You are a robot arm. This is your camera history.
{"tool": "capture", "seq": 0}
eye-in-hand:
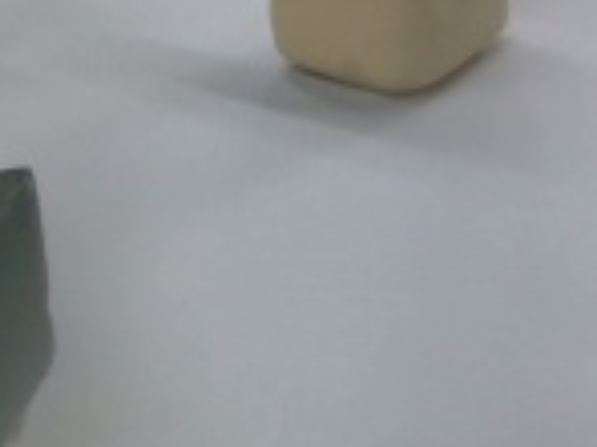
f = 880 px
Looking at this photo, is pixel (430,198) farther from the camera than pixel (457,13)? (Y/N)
N
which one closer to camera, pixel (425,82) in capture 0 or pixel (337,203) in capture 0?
pixel (337,203) in capture 0
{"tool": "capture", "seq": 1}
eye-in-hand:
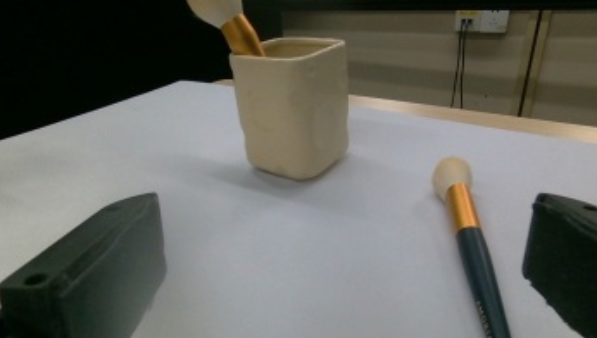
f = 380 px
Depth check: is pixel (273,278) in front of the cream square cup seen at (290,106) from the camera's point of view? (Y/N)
Y
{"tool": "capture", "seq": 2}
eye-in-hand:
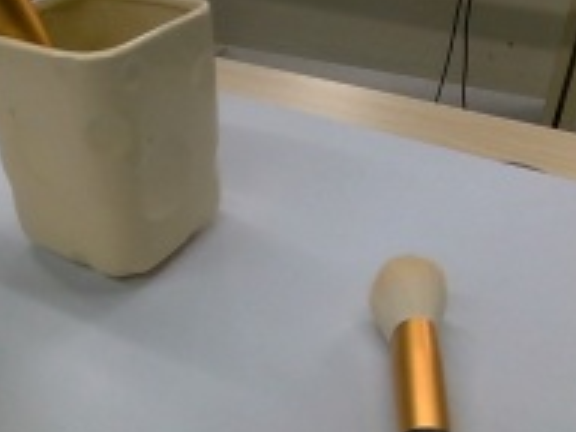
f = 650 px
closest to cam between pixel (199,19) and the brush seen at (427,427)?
brush seen at (427,427)
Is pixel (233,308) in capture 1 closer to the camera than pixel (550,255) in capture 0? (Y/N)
Y
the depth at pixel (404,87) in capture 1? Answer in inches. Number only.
60.8
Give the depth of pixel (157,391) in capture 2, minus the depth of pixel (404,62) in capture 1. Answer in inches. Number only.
-49.7
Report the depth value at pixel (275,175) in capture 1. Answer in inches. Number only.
13.8
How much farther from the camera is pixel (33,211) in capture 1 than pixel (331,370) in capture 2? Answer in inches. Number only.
3.2
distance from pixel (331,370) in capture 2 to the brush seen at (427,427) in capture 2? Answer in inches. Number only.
1.9
